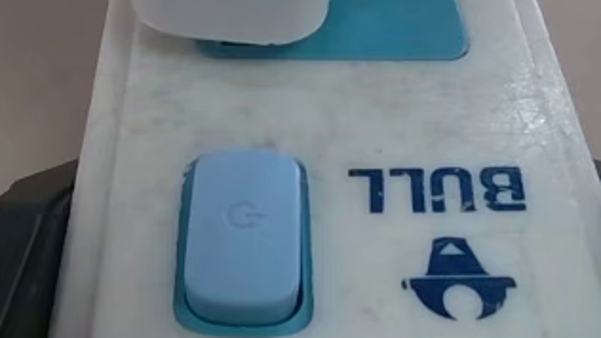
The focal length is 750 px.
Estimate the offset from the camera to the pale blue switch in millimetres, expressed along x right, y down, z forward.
(-1, 11, 74)
